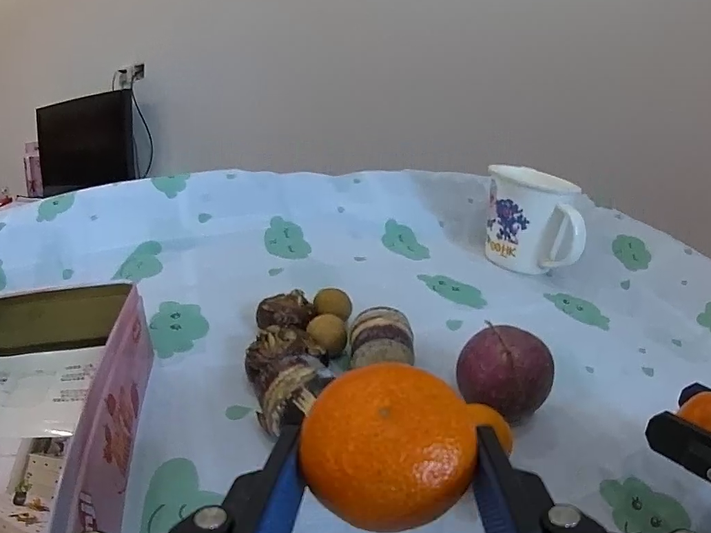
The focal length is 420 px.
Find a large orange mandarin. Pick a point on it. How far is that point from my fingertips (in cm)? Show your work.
Where the fingertips would meet: at (387, 440), depth ≈ 13.1 cm
Large orange mandarin: at (386, 438), depth ≈ 9.6 cm
Forward = object depth - fingertip depth = 9.6 - 13.1 = -3.5 cm
Right of the fingertips ≈ 0.0 cm
Down from the fingertips ≈ -1.0 cm
Straight-line distance = √(forward² + right² + down²) = √((-3.5)² + 0.0² + (-1.0)²) = 3.6 cm
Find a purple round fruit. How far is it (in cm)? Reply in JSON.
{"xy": [504, 367], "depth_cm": 19.5}
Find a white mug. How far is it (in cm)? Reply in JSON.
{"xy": [531, 217], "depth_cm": 37.5}
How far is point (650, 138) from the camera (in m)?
1.06
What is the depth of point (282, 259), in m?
0.37
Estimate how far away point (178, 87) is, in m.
1.32
